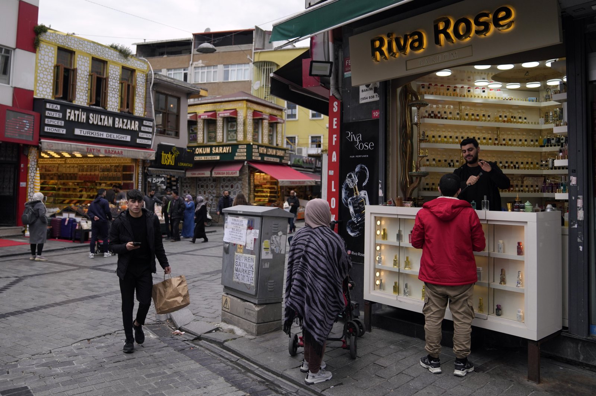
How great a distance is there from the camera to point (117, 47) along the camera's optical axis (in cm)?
1862

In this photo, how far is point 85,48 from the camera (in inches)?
677

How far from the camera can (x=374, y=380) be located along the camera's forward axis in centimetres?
416

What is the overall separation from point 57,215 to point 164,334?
12.8 meters

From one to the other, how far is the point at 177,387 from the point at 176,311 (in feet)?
7.10

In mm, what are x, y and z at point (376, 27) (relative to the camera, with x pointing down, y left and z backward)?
(-2429, -1112, -6129)

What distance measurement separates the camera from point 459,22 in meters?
5.09

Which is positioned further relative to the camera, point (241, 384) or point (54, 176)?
point (54, 176)

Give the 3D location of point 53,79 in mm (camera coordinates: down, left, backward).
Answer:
(-4391, 9051, -15914)

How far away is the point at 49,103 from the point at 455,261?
15789mm

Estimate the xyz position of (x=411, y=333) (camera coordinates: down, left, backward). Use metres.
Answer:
(1.71, -1.44, -5.43)

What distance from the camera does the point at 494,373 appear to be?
433 centimetres

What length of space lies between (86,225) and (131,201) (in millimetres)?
11165

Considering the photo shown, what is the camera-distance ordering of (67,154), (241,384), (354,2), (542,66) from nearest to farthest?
(241,384)
(354,2)
(542,66)
(67,154)

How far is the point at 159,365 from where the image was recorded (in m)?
4.57

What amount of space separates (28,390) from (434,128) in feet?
20.8

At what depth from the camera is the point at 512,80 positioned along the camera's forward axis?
288 inches

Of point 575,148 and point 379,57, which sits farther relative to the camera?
point 379,57

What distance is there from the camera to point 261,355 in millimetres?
4809

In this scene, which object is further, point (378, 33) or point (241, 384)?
point (378, 33)

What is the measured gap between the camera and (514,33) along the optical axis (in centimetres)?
465

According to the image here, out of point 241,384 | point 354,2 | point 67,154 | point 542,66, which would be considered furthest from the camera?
point 67,154

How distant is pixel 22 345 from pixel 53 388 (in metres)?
1.47
